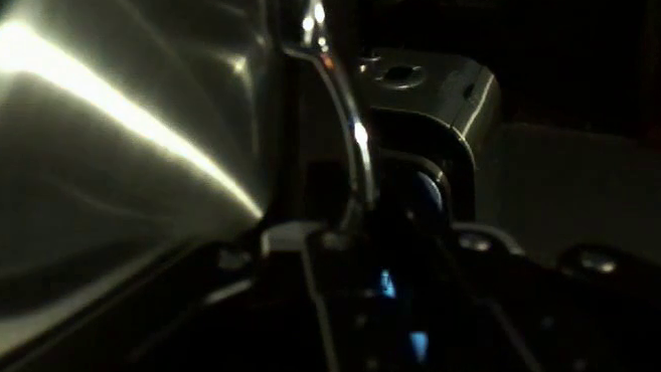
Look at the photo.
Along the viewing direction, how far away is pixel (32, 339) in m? 0.111m
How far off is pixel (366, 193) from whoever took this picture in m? 0.152m
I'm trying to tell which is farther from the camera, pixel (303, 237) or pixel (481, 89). pixel (481, 89)
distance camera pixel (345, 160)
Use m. 0.162m
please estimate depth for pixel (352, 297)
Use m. 0.107m
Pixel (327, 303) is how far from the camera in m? 0.104m
